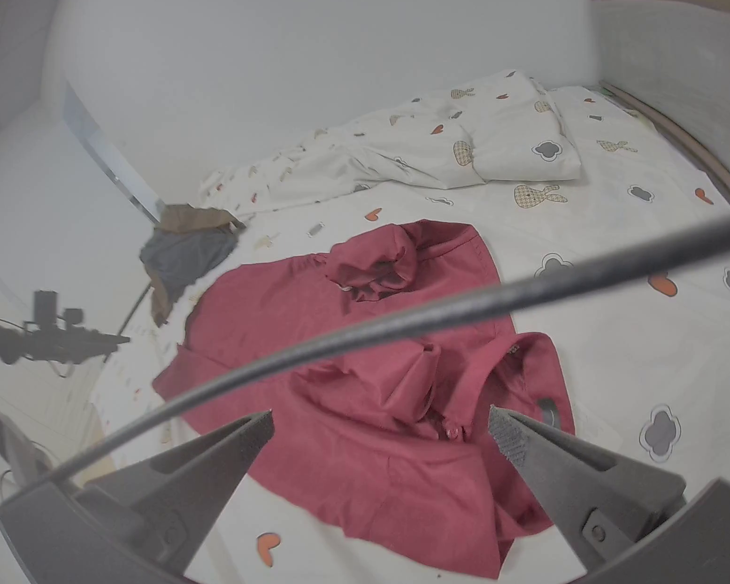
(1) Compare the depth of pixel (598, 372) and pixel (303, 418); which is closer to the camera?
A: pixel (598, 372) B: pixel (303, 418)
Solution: A
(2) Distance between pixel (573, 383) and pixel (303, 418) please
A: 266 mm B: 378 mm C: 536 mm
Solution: A
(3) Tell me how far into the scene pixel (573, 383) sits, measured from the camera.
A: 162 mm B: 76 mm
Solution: A
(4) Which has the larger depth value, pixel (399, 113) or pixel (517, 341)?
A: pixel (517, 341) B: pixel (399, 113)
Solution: B
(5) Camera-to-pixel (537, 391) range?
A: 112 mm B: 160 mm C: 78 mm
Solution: B
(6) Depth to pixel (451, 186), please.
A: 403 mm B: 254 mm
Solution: A
